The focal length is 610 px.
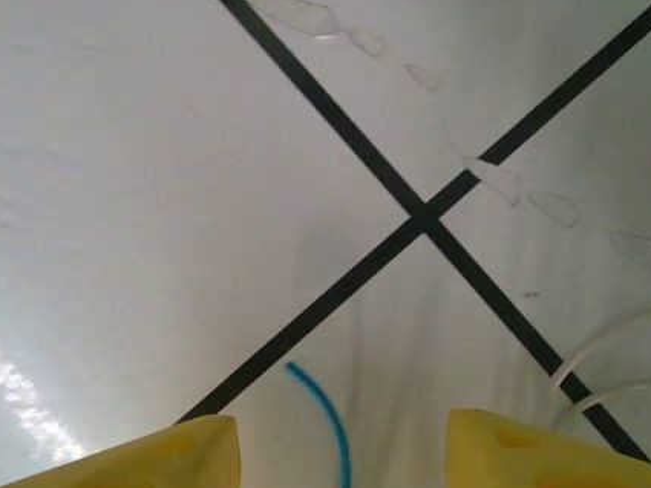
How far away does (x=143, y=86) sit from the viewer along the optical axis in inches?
4.58

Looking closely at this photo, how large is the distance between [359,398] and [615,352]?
5.1 cm

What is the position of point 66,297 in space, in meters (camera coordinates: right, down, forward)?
(-0.049, 0.010, 0.115)

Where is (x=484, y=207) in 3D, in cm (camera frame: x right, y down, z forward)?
(3.1, -0.7, 11.8)

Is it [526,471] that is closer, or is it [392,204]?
[526,471]

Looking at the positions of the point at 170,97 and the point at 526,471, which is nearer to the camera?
the point at 526,471

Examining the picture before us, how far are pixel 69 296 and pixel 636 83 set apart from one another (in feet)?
0.39

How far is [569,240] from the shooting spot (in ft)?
0.39

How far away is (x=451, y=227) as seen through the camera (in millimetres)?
117

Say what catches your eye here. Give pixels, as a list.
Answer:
- thin blue cable (345, 468)

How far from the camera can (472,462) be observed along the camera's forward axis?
7.9 centimetres

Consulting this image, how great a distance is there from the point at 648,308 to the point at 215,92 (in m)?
0.10

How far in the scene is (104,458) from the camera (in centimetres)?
7.7

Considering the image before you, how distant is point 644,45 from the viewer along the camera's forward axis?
0.12 m

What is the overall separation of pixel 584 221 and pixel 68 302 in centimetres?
10.1

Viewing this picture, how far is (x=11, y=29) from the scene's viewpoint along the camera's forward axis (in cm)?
11.6

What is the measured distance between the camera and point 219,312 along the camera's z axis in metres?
0.12
